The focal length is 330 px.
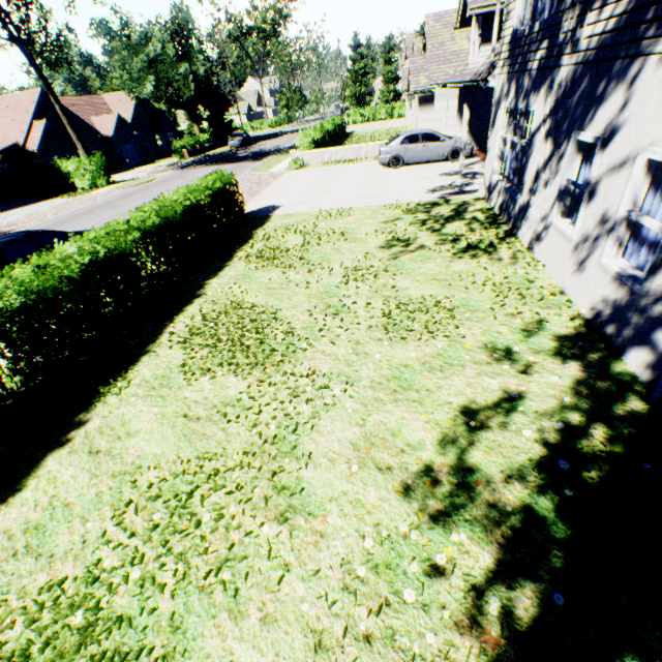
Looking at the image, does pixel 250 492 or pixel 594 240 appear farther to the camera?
pixel 594 240

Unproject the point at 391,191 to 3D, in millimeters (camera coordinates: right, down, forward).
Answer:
(2591, -5957, 14172)

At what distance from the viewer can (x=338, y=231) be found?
10.9 metres

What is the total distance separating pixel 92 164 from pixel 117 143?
17.1m

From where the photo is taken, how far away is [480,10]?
11570 millimetres

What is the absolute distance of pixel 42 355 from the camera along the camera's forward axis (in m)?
5.85

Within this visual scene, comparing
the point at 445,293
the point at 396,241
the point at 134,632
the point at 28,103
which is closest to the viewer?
the point at 134,632

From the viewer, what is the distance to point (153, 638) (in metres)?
2.86

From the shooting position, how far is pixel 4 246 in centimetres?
863

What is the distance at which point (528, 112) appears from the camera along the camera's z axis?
8539 mm

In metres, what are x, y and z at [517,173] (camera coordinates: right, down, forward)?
(5.21, -4.40, 9.24)

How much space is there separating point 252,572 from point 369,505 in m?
1.30

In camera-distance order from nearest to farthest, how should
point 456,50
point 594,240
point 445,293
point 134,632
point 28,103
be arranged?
point 134,632, point 594,240, point 445,293, point 456,50, point 28,103

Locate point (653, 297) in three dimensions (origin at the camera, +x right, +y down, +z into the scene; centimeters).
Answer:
(407, -42, 418)

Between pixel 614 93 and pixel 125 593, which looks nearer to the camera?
pixel 125 593

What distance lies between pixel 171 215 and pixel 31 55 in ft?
89.8

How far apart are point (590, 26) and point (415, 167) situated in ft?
42.8

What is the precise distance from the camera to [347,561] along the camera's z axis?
10.2 feet

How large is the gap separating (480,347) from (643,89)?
3.89 m

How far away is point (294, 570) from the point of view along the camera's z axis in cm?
314

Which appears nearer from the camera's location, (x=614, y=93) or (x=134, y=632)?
(x=134, y=632)

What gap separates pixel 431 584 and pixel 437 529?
48cm

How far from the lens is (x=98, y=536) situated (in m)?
3.65
